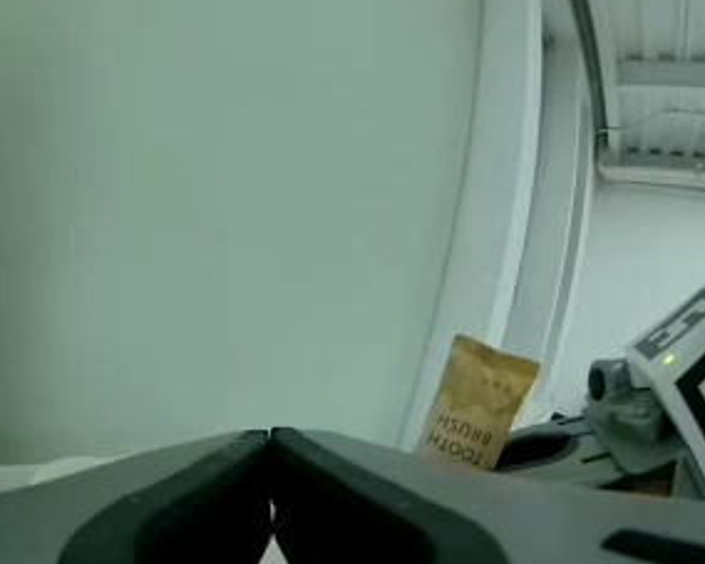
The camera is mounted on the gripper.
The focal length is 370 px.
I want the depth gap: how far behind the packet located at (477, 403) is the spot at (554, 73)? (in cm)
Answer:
~157.1 cm
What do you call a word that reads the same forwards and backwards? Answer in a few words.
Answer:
A palindrome
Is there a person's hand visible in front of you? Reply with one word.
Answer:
No
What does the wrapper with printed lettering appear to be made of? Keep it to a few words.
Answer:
Brown paper
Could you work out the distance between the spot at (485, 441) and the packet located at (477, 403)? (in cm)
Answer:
~2.2 cm
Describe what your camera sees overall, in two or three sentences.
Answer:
Dark gripper fingers meet at the bottom of the view, in front of a large pale, greenish-white surface. To the right, a small brown packet labelled "TOOTH BRUSH" appears upside down, near some grey and white equipment with a small yellow-green light. White walls and a ribbed ceiling are visible in the upper right.
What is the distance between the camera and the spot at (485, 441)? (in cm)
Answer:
~20.4 cm
